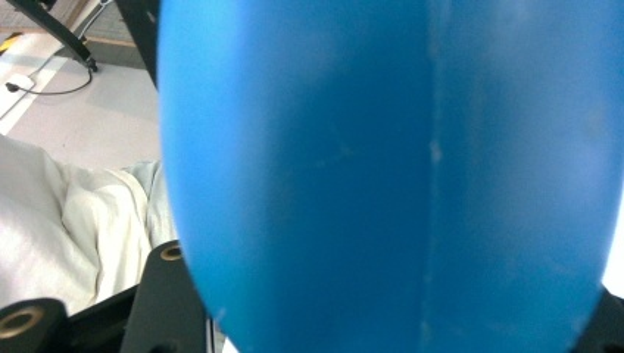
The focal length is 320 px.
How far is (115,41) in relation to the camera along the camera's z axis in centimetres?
142.3

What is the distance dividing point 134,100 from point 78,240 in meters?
1.034

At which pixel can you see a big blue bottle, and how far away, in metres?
(383, 177), 0.044 metres

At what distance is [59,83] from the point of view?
131.2 centimetres

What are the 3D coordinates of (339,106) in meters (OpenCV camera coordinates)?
(0.004, -0.009, 0.042)

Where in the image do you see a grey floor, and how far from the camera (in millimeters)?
[89, 122], 1197 millimeters

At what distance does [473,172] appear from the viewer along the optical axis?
0.144 ft

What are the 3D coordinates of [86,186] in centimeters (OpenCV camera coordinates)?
(-29.0, 1.3, 40.9)

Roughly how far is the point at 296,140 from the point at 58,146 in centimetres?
143.5

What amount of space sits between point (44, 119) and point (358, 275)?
5.126ft

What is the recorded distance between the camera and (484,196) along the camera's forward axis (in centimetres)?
4.5

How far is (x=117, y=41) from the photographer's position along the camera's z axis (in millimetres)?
1423

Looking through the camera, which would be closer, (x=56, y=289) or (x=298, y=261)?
(x=298, y=261)

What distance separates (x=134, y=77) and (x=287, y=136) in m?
1.505

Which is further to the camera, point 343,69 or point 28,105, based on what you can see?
point 28,105

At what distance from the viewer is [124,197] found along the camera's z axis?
415mm

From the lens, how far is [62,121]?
1205 millimetres

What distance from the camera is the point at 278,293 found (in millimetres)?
51

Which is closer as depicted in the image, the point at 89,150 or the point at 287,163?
the point at 287,163
